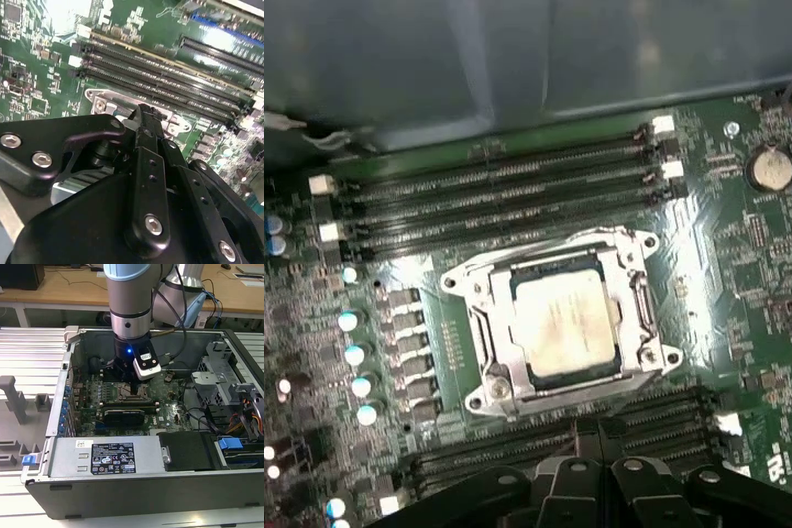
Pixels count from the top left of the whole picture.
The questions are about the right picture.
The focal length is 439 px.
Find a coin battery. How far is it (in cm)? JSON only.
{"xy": [768, 168], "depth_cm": 20.8}
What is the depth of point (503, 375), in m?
0.20
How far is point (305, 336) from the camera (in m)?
0.19
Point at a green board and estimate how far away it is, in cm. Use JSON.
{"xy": [750, 275], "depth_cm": 21.3}
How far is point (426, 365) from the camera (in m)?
0.19
